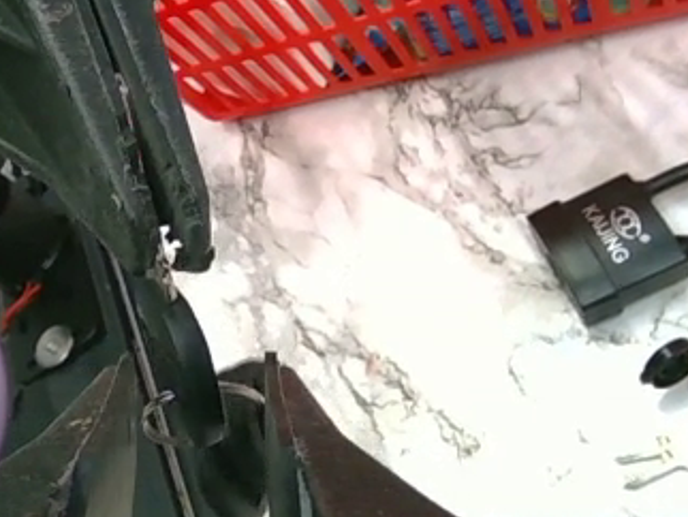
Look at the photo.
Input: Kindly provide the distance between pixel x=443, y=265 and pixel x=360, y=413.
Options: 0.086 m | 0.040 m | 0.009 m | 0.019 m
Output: 0.086 m
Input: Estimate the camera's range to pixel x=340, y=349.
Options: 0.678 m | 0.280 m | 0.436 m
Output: 0.436 m
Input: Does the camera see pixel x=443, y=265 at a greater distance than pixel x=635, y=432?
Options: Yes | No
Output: Yes
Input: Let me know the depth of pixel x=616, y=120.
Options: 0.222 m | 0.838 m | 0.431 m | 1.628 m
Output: 0.431 m
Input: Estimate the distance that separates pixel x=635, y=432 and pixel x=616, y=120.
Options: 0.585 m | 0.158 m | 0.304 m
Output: 0.158 m
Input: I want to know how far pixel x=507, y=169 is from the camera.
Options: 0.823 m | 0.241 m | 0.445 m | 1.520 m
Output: 0.445 m
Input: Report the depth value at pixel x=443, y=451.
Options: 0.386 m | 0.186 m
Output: 0.386 m
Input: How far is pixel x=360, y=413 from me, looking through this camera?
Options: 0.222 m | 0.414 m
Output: 0.414 m
